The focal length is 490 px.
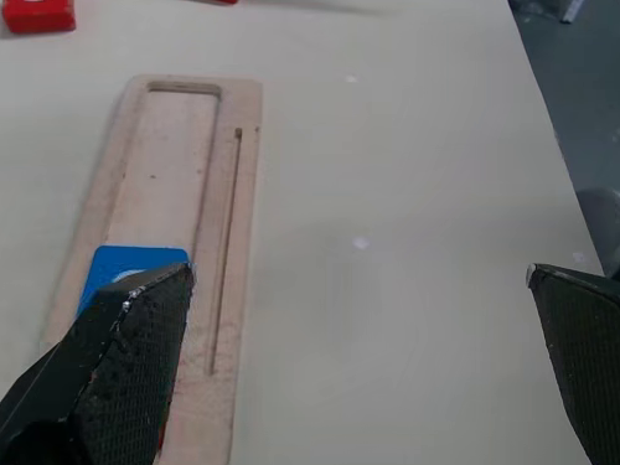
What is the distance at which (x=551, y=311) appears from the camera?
92 mm

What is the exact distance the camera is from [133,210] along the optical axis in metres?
0.178

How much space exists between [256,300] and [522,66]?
0.199 meters

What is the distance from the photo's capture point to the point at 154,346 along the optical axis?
0.260 feet

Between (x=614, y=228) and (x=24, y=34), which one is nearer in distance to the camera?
(x=24, y=34)

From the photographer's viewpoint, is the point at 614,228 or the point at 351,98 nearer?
the point at 351,98

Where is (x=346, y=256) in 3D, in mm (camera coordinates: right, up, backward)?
(13, -9, -179)

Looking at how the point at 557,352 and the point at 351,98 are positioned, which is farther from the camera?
the point at 351,98

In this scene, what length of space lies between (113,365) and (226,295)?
0.097m

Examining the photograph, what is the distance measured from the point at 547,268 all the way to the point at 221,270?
10.5cm

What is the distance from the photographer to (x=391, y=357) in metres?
0.158

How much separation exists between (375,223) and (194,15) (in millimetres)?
151

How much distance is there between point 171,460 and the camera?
0.434ft

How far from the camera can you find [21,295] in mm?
156

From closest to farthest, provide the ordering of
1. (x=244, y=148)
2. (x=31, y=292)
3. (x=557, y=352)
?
(x=557, y=352), (x=31, y=292), (x=244, y=148)

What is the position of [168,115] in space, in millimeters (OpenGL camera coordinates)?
(-60, 49, -208)

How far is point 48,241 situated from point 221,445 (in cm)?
9.3

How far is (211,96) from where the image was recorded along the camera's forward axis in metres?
0.218

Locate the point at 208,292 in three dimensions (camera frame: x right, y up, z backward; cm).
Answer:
(-3.3, -2.0, -16.2)

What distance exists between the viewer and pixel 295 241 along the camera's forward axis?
181mm

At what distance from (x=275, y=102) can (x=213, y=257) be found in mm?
87

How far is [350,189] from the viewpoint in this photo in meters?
0.198

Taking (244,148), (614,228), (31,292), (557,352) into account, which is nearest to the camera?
(557,352)
